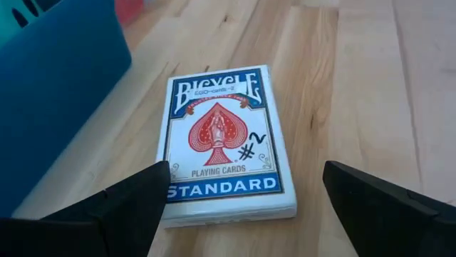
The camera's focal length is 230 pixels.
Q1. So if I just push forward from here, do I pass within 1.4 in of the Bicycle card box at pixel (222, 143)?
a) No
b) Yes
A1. b

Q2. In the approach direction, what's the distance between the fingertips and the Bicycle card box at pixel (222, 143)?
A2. 10 mm

